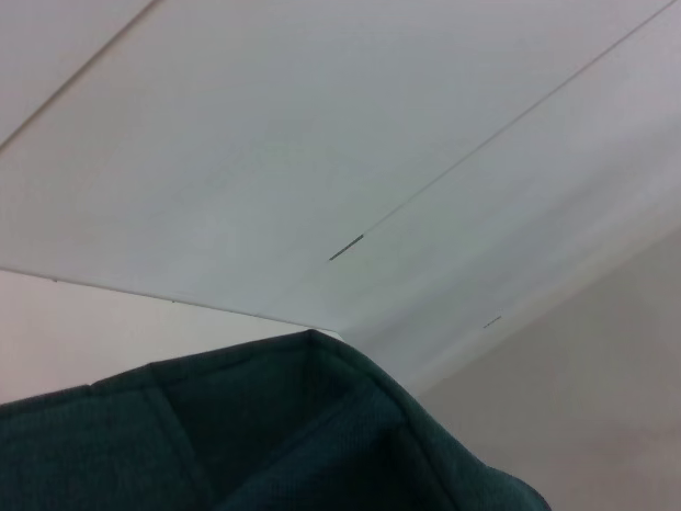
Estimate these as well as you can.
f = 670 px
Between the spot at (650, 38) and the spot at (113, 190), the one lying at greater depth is the spot at (650, 38).
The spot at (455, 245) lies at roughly 81 cm from the camera.
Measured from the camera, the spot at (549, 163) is 74 cm away.
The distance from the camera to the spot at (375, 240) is 68 cm.
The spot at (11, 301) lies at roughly 41 cm from the camera.
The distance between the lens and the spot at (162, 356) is 52 cm.
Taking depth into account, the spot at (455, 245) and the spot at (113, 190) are 49 cm apart.
